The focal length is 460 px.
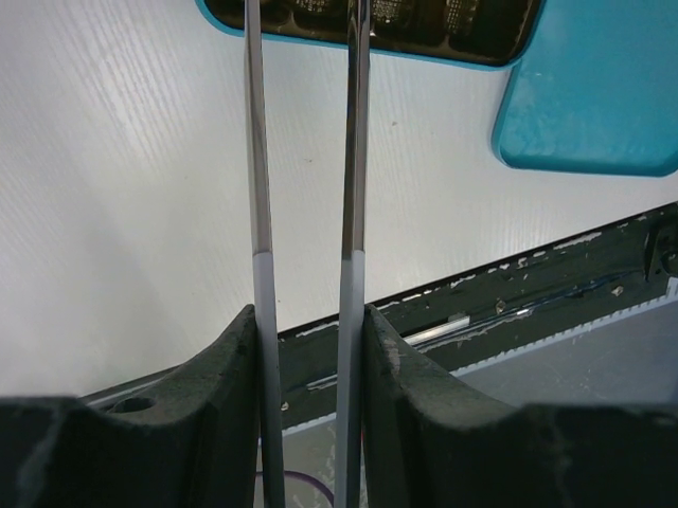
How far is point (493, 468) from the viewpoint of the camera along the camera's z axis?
4.7 centimetres

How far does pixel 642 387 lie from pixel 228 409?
26.00 inches

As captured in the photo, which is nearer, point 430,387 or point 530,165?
point 430,387

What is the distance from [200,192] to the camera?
0.313 meters

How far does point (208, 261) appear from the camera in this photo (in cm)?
34.3

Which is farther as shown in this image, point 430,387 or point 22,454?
point 430,387

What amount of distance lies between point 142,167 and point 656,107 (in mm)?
386

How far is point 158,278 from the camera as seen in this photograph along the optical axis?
34.0 centimetres

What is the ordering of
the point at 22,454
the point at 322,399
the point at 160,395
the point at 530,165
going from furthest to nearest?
the point at 322,399, the point at 530,165, the point at 160,395, the point at 22,454

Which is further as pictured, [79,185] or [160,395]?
[79,185]

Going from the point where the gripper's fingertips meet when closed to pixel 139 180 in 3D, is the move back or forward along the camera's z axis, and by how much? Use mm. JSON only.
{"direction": "forward", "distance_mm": 148}

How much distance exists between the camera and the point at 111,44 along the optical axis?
0.253 m

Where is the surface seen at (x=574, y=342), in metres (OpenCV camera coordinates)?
(0.254, 0.096, 0.504)

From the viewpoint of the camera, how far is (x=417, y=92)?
0.314m

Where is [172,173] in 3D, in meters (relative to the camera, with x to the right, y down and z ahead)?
(-0.112, -0.054, 0.301)

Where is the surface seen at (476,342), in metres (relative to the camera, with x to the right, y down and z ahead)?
(0.135, 0.088, 0.460)

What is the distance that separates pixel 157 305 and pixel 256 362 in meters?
0.259

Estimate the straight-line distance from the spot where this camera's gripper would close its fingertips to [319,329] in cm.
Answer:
26.1

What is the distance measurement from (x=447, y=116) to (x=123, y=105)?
0.216 m

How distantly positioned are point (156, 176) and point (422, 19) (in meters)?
0.189

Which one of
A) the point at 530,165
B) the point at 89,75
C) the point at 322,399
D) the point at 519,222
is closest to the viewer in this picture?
the point at 89,75

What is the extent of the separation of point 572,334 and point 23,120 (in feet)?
1.707

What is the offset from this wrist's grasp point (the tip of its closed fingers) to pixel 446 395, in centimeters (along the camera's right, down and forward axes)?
(2.7, 0.5, -7.1)

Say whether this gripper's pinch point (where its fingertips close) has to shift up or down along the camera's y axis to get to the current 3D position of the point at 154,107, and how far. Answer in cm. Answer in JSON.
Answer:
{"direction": "up", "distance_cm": 11.0}

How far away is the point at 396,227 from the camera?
0.369 metres

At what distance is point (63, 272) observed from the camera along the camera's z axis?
0.318 meters

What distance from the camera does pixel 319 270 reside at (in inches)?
14.67
